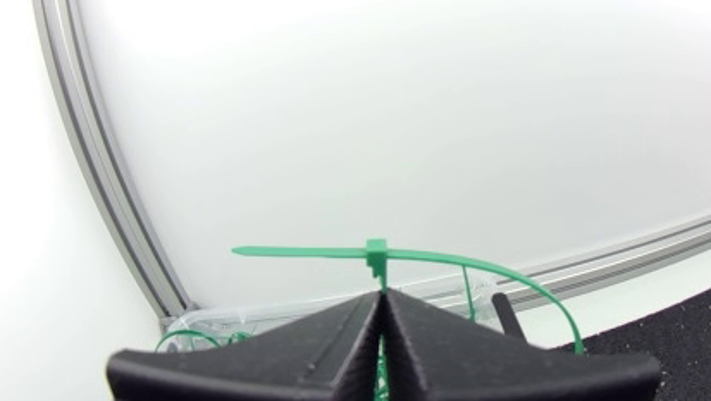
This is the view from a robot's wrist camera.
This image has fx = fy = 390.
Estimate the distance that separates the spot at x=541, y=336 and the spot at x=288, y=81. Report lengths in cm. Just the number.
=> 41.2
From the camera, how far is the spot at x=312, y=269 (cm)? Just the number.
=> 49.1
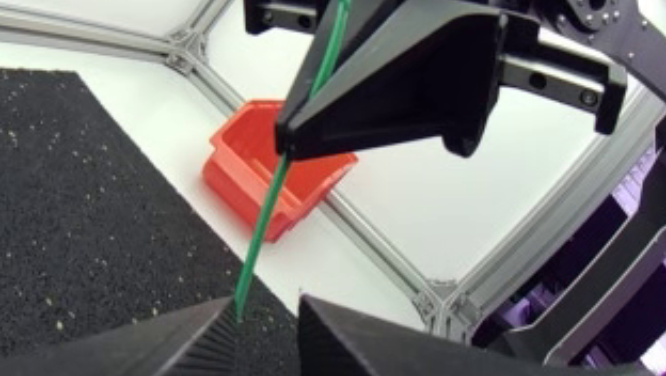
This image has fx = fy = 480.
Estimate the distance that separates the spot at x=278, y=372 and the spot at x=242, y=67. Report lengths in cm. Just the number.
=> 65.1
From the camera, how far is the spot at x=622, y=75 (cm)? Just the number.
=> 14.8
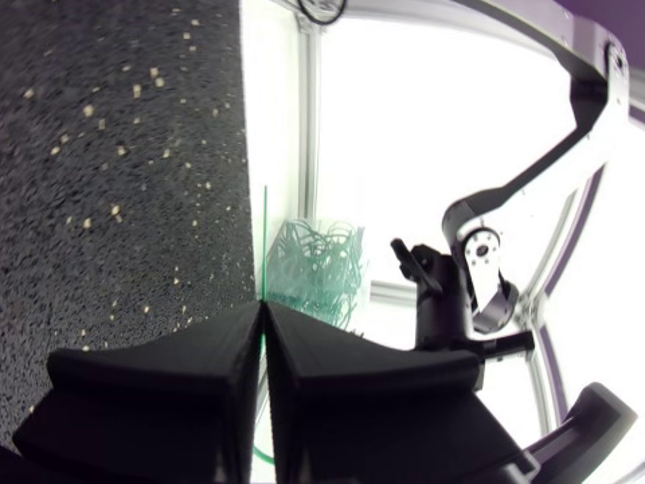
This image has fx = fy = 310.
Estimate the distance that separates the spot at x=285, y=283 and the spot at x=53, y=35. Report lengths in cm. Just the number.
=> 43.0
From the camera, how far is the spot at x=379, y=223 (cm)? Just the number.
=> 79.4
